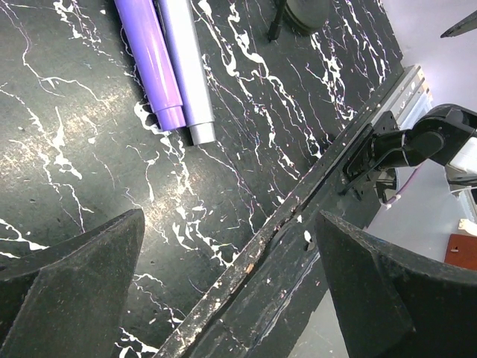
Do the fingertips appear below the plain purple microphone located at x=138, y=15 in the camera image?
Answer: Yes.
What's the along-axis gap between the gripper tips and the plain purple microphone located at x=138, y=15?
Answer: 20.4 cm more.
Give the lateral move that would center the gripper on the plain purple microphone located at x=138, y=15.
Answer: Probably 8.5 cm left.
